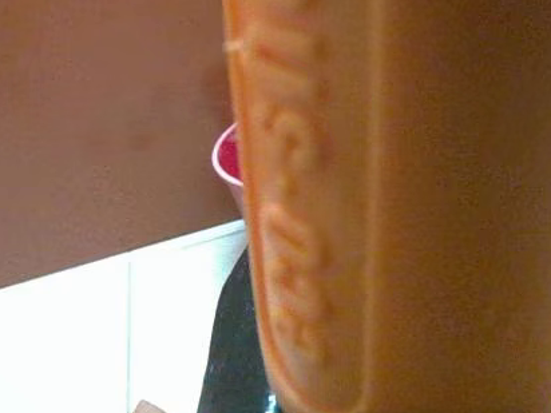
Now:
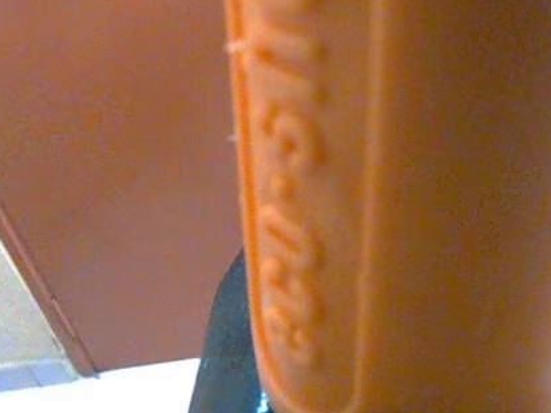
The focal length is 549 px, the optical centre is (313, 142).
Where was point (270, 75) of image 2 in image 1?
moved
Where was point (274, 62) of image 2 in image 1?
moved
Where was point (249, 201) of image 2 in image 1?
on the gripper
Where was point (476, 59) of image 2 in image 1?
moved
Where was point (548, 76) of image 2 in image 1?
moved
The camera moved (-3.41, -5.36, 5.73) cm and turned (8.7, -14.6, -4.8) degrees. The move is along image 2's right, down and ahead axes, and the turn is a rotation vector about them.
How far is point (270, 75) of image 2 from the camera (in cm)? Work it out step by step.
Same point in image 1: it moved, so can't triangulate
Depth by eye ≈ 5.4 cm
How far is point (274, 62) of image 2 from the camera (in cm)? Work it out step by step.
Same point in image 1: it moved, so can't triangulate
Depth by eye ≈ 5.3 cm
